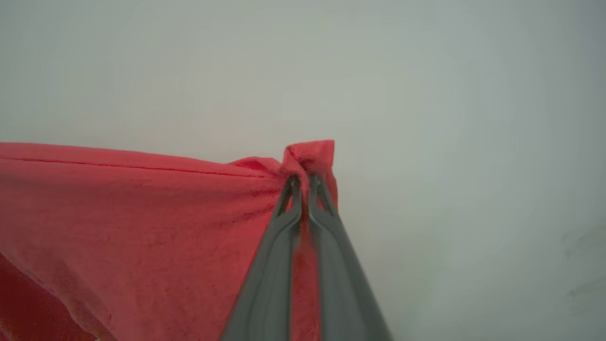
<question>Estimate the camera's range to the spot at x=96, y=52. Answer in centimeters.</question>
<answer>About 25 cm.</answer>
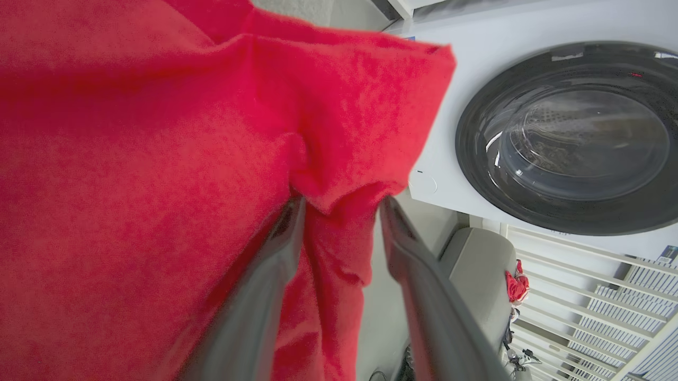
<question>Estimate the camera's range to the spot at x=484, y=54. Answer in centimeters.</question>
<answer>About 42 cm.</answer>
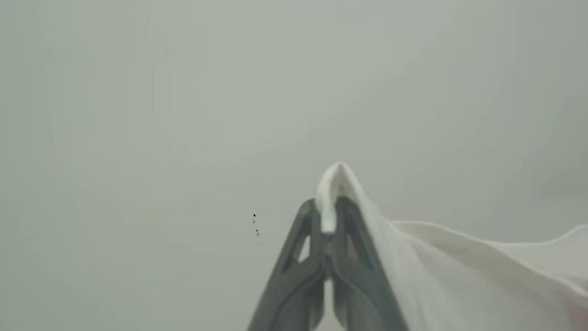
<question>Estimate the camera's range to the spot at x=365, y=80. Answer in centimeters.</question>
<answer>About 72 cm.</answer>
